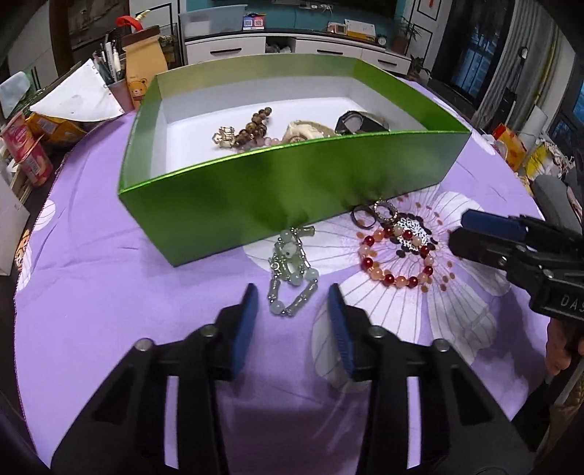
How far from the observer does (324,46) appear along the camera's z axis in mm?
1328

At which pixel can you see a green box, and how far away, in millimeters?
(292,190), 122 millimeters

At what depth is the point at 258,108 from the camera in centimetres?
25.4

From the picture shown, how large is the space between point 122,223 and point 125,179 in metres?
0.094

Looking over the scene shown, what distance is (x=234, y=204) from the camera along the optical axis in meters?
0.111

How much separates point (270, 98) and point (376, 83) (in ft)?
0.474

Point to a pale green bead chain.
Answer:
(292, 270)

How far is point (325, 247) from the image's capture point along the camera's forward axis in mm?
153

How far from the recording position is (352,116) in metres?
0.205

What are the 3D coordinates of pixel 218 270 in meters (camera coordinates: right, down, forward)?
(-0.047, 0.025, 0.137)

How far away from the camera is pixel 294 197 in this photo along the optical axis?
0.417 ft

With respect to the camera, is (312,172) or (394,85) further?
(394,85)

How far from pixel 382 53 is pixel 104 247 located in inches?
90.54

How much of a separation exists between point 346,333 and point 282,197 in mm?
77

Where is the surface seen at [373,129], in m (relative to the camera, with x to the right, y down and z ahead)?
(0.090, -0.113, 0.218)

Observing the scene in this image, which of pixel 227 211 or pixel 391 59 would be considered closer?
pixel 227 211

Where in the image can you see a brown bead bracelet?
(252, 126)

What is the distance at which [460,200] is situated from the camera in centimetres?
19.9

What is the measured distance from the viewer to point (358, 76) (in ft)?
0.848

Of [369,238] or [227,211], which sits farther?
[369,238]
